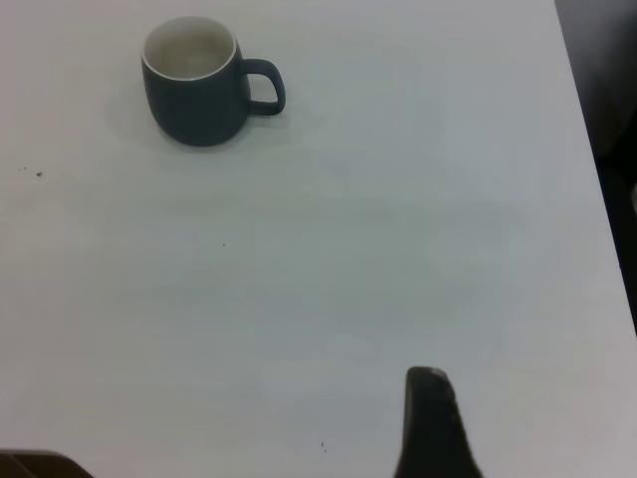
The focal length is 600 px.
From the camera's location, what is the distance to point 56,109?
589 mm

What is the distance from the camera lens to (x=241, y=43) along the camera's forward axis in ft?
2.100

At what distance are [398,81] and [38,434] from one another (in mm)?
455

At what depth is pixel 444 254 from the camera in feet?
1.723

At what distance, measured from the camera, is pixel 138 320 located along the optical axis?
486 millimetres

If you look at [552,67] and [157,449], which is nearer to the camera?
[157,449]

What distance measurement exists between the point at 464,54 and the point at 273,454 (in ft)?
1.472

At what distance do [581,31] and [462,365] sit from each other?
784mm

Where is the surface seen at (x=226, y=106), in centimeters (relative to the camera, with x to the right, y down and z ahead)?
(-7.7, -12.3, 54.0)

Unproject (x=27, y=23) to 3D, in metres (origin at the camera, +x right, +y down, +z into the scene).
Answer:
(-0.301, -0.233, 0.643)

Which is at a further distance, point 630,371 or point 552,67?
point 552,67

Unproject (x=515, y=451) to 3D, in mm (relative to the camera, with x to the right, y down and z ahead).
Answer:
(148, 152, 447)

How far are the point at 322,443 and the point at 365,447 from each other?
3.1cm

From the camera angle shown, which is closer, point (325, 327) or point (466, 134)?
point (325, 327)

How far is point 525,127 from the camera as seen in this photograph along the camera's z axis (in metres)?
0.596

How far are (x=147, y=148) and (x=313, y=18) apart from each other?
239 millimetres

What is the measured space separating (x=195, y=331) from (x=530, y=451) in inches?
10.57

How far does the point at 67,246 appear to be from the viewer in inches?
20.33

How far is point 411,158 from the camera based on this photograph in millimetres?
574

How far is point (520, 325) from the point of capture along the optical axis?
1.625ft

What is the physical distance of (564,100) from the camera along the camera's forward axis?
0.615m

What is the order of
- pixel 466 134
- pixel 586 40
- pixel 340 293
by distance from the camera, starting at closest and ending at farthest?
pixel 340 293 < pixel 466 134 < pixel 586 40

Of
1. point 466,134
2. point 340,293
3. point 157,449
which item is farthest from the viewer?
point 466,134
